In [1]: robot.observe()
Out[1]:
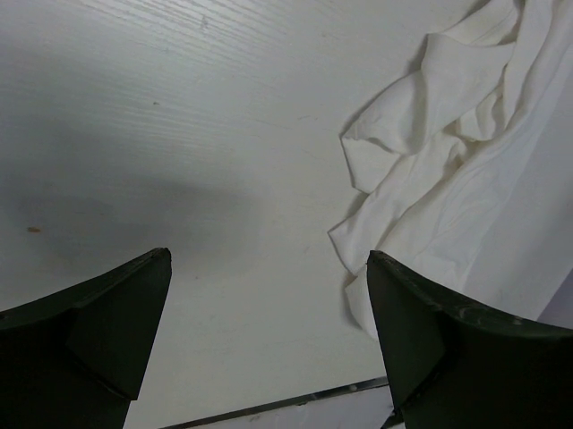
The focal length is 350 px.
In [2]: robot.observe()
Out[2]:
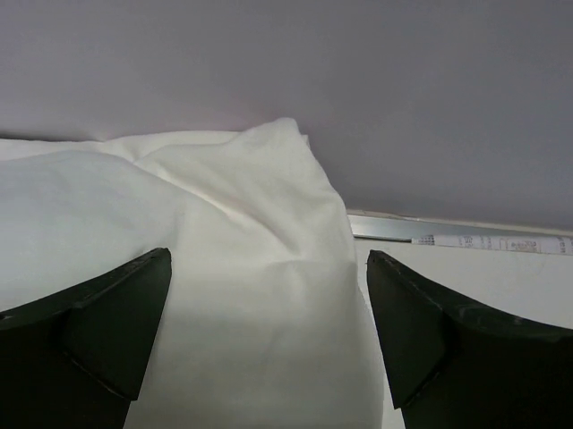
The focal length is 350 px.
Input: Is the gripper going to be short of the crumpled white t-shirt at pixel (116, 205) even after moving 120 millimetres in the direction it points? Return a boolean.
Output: False
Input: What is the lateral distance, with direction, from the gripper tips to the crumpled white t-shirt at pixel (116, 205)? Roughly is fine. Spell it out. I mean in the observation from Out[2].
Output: Eighty-six millimetres to the left.
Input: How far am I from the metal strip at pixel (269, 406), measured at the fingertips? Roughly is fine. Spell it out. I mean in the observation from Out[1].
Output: Three hundred sixteen millimetres.
